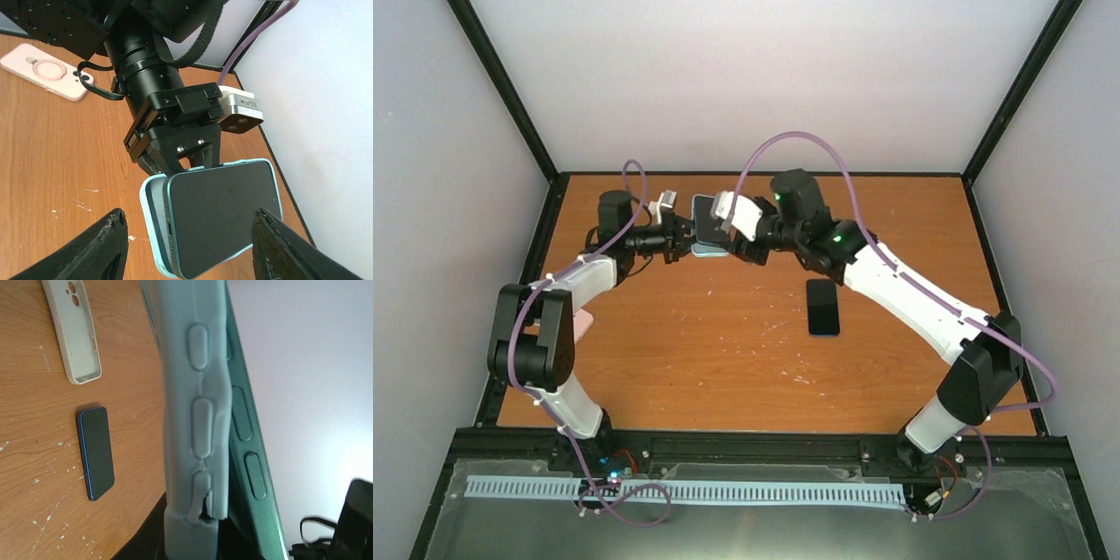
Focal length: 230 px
the cream case seen at (75, 330)–point (98, 533) distance ... 325 mm.
depth of the cream case seen at (75, 330) ... 332 mm.
deeper of point (49, 376) and point (88, 444) ... Point (88, 444).
point (66, 343) depth estimate ... 305 mm.
farther from viewpoint point (66, 325) vs point (150, 349) ... Point (150, 349).
depth reading for point (109, 447) ... 405 mm.
